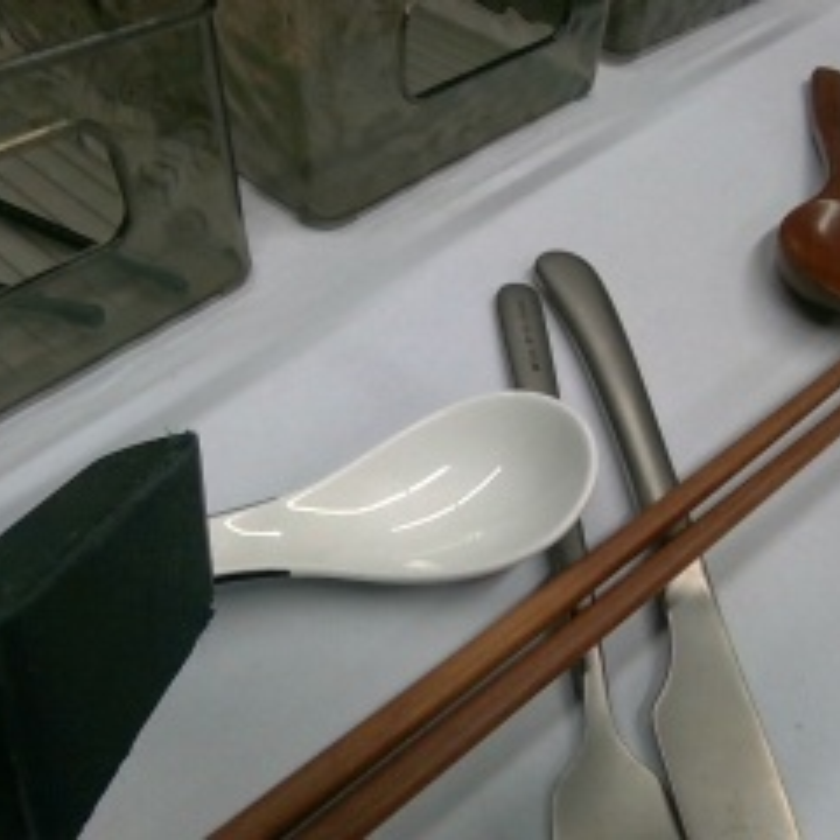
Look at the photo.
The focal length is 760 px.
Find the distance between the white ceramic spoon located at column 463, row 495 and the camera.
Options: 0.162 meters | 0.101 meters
0.162 meters
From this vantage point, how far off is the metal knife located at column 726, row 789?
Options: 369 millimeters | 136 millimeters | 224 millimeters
136 millimeters
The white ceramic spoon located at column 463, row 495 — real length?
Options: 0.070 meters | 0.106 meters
0.070 meters
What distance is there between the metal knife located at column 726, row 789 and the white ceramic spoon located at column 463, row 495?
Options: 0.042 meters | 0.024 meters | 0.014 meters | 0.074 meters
0.074 meters
